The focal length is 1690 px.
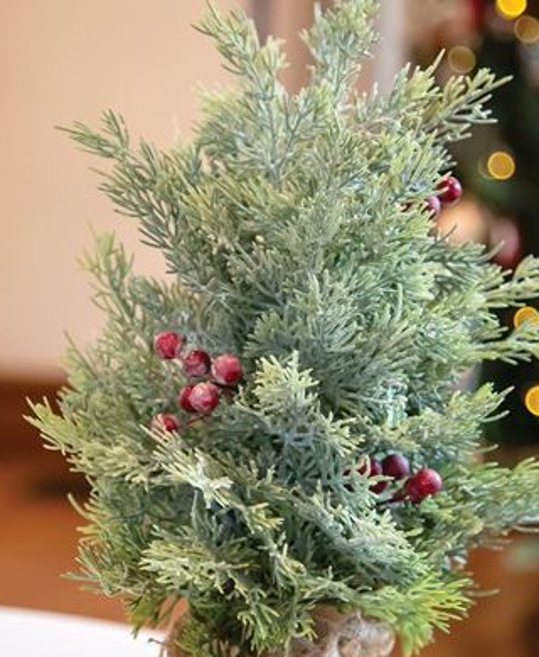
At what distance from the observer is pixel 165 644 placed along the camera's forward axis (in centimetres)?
88

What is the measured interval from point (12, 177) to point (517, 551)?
2014 millimetres

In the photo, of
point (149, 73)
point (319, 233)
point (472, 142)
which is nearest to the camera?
point (319, 233)

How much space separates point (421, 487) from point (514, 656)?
1.83 meters

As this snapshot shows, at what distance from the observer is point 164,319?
2.96ft

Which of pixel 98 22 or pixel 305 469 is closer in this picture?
pixel 305 469

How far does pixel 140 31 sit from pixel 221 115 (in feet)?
9.79

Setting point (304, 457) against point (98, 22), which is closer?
point (304, 457)

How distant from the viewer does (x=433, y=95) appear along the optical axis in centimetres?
87

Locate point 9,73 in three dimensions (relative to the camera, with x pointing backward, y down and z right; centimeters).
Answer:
(-391, -59, -60)

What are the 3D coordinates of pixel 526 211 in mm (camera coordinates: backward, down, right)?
(-2443, -169, 371)

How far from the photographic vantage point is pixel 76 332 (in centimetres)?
387

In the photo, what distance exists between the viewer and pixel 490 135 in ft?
8.13

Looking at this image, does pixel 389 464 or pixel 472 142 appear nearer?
pixel 389 464

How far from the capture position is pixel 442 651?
8.63 ft

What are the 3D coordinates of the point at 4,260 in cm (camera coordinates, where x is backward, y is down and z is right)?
(-399, -16, -62)

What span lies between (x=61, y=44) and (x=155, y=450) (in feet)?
10.2

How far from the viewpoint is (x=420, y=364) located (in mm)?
889

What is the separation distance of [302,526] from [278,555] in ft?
0.11

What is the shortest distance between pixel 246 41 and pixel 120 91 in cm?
302

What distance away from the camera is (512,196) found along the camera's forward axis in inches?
95.7

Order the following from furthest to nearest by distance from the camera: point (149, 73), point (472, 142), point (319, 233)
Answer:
point (149, 73) → point (472, 142) → point (319, 233)

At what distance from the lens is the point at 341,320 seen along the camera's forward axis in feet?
2.73
